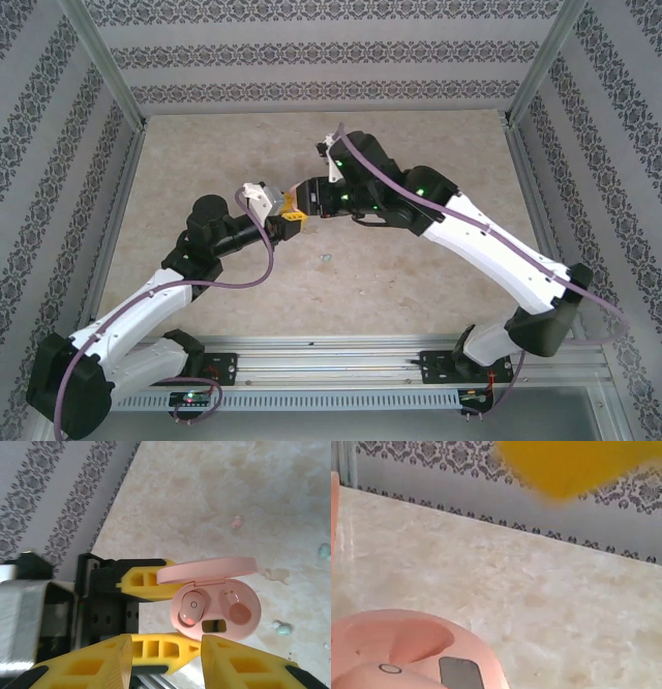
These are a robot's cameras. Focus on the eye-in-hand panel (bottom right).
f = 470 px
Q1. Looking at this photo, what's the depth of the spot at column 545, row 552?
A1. 68.7 centimeters

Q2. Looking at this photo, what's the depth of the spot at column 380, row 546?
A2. 65.4 centimeters

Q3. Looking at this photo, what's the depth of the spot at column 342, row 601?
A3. 53.7 centimeters

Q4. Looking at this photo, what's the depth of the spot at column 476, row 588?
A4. 59.4 centimeters

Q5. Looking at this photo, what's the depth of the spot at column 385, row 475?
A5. 87.0 centimeters

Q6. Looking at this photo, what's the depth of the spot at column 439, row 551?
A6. 66.1 centimeters

